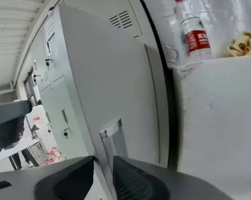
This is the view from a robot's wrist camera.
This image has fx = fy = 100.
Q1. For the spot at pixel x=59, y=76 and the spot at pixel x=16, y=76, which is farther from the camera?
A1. spot at pixel x=16, y=76

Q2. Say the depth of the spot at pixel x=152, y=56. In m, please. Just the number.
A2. 0.273

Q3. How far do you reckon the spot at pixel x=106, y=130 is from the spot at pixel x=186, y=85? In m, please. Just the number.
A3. 0.196

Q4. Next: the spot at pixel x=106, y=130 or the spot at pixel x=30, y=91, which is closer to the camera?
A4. spot at pixel x=106, y=130

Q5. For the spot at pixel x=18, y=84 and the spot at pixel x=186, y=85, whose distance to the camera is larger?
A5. spot at pixel x=18, y=84

